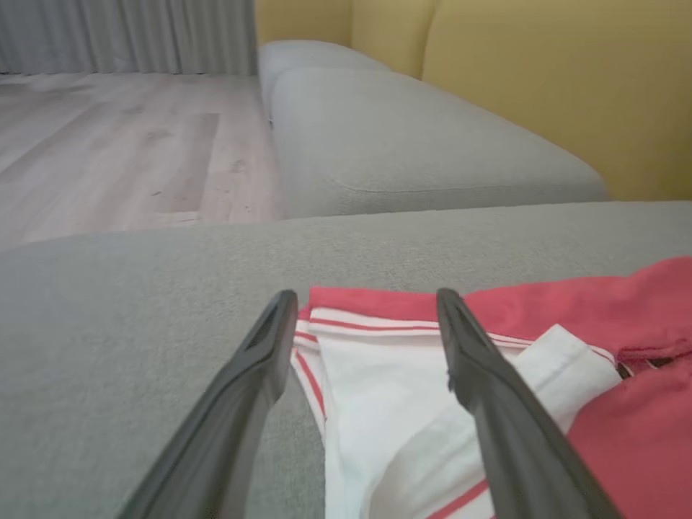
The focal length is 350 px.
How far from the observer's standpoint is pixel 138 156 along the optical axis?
4.777 ft

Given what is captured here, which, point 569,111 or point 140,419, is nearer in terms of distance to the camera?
point 140,419

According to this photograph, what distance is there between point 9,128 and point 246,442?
2.33 metres

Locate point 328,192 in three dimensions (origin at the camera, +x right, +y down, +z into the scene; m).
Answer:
(-0.026, -0.101, 0.542)

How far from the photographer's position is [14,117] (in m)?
1.82

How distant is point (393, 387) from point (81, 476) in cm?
14.3

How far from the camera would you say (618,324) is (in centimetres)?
20.4

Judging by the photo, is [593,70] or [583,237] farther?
[593,70]

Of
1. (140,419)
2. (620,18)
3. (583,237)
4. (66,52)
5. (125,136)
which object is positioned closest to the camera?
(140,419)

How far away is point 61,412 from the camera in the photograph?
0.17 meters

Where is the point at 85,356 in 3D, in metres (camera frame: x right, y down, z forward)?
(-0.148, 0.055, 0.203)

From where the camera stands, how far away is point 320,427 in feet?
0.55

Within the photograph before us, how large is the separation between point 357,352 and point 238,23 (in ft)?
11.55

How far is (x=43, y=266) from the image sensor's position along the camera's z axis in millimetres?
281

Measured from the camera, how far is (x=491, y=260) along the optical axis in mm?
290

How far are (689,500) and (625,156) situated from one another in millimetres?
706

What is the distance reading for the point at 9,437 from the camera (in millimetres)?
162

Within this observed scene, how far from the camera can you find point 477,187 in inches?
21.67

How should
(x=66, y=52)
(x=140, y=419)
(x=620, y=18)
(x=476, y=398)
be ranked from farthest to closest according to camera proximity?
(x=66, y=52)
(x=620, y=18)
(x=140, y=419)
(x=476, y=398)

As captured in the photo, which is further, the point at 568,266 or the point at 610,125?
the point at 610,125

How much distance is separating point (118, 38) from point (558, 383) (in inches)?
146.08

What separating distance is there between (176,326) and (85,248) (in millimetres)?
149

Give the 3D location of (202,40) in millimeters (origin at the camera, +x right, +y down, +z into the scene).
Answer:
(-1168, -1789, 2960)
